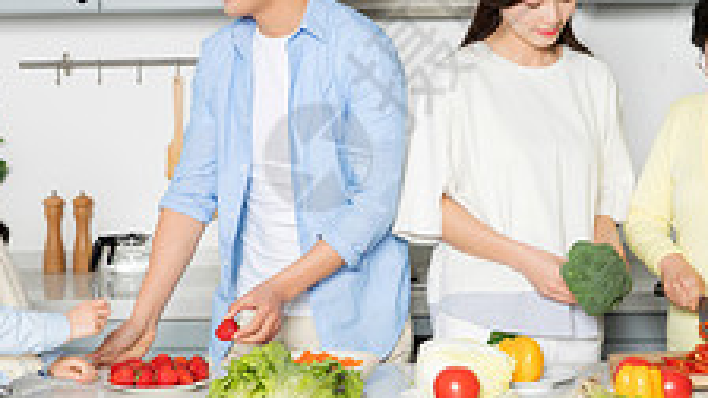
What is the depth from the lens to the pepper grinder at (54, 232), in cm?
377.7
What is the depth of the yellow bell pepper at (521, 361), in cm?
218.4
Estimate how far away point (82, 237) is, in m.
3.83
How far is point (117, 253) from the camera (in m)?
3.39
